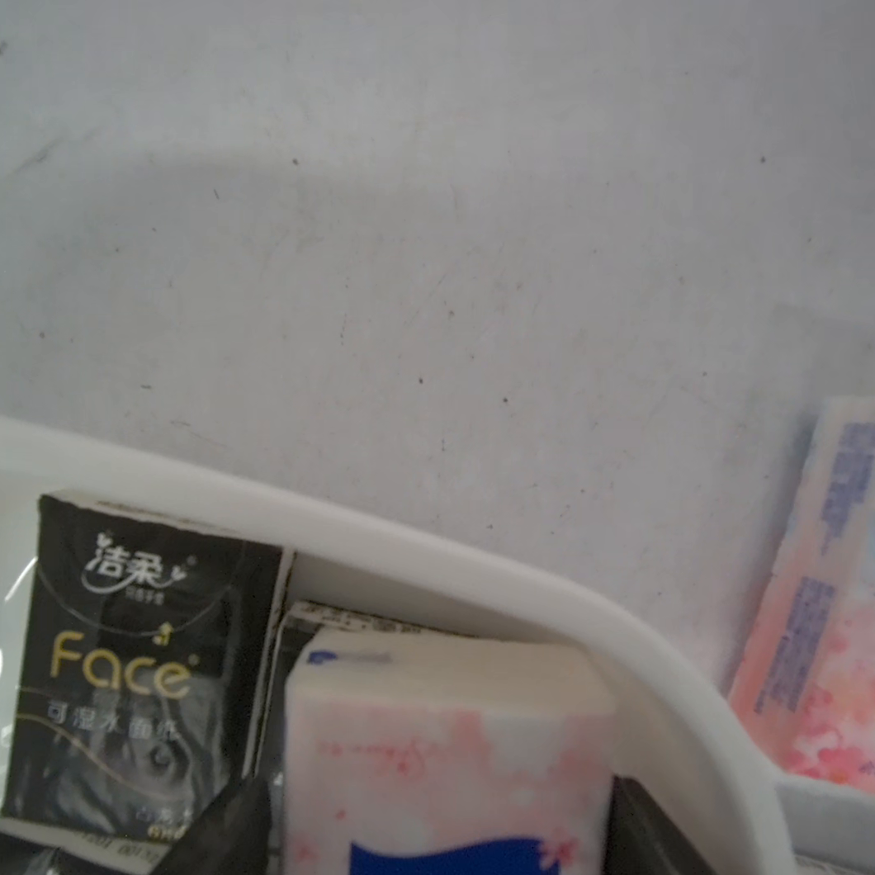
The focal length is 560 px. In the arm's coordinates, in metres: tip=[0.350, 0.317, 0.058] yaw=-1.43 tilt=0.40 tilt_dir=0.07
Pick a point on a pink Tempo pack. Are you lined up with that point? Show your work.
Pink Tempo pack: at (442, 719)
Going straight down, the gripper lands at: (440, 810)
Gap right in the image ≈ -0.001 m
Gap up in the image ≈ 0.023 m
Image right, in the arm's axes = (cos(yaw), sin(yaw)) = (cos(-1.43), sin(-1.43)) = (0.140, -0.990)
Image up, in the arm's axes = (-sin(yaw), cos(yaw)) = (0.990, 0.140)
Move = gap right * image right + gap up * image up = -0.001 * (0.140, -0.990) + 0.023 * (0.990, 0.140) = (0.023, 0.004) m
Target = tip + move = (0.350, 0.317) + (0.023, 0.004) = (0.373, 0.321) m
Length of the move = sqrt(0.023^2 + 0.004^2) = 0.023 m
Lined up (within 0.02 m)? 0.023 >= 0.02, so no
